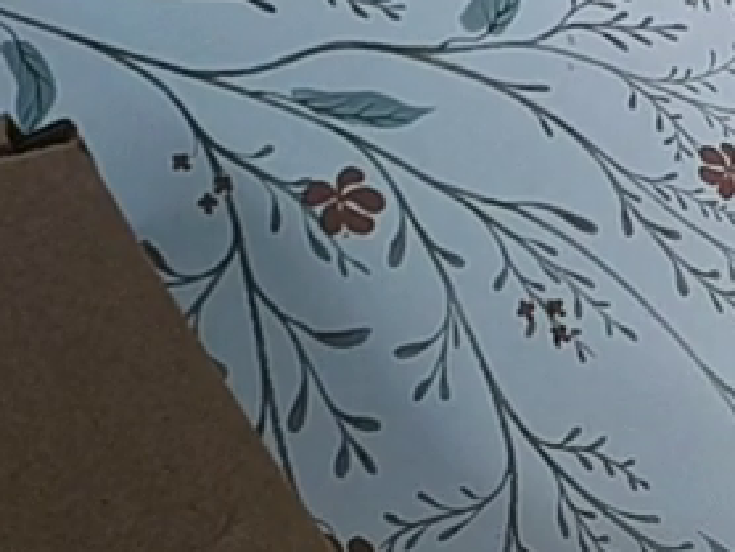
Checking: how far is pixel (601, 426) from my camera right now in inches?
around 6.9 inches
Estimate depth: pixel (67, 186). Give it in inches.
around 4.5 inches
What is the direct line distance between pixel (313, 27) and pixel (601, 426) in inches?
around 4.1 inches
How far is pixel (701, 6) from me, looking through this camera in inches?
around 8.2 inches
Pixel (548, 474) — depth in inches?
around 6.8 inches
